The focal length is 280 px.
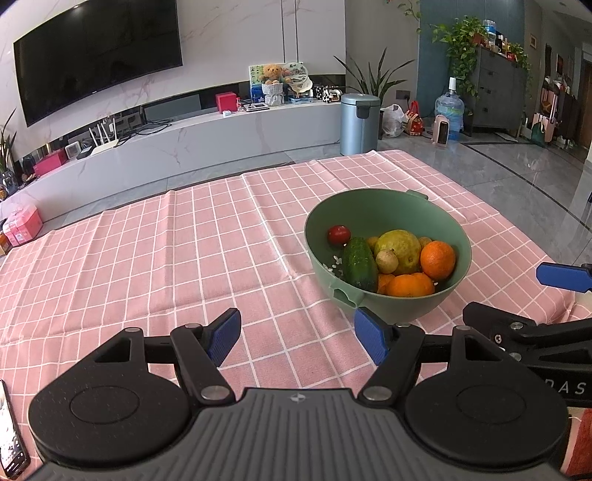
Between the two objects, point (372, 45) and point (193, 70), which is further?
point (372, 45)

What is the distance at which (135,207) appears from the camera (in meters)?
0.525

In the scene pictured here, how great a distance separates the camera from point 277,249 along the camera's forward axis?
395 millimetres

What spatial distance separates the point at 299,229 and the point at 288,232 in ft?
0.063

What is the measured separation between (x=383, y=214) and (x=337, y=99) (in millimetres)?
1685

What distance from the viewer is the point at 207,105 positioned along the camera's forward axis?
65.94 inches

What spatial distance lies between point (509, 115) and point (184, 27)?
11.004 ft

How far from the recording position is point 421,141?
1.947 m

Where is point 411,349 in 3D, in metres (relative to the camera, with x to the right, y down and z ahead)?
(0.037, 0.033, 0.080)

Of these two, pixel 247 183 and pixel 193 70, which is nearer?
pixel 247 183

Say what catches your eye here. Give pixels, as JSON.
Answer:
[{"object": "phone", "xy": [9, 436]}]

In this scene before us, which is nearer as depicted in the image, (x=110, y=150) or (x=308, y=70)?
(x=110, y=150)

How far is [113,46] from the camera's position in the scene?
1054 millimetres

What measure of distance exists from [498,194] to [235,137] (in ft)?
5.493

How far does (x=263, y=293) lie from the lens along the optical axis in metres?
0.336

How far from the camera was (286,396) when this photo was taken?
0.061 meters

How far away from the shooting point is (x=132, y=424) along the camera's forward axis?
4.3 centimetres

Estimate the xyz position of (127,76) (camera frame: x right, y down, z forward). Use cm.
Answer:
(-105.9, -106.4, 122.3)
